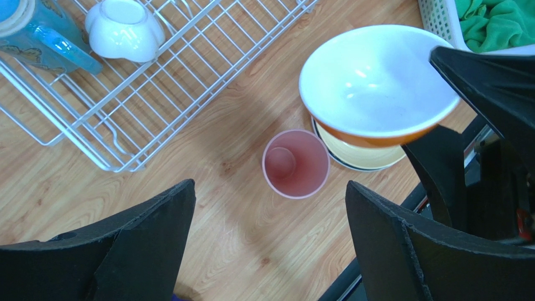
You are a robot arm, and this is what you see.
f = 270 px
1. Quick question: the rack @ (121, 110) or the pink tumbler @ (296, 160), which is farther from the gripper's fingertips?
rack
2. In the picture, is the cream-yellow plate @ (365, 158) further left or further right than the rack @ (121, 110)?
right
3. To get to the cream-yellow plate @ (365, 158), what vertical direction in the photo does the rack @ (121, 110) need to move in?
down
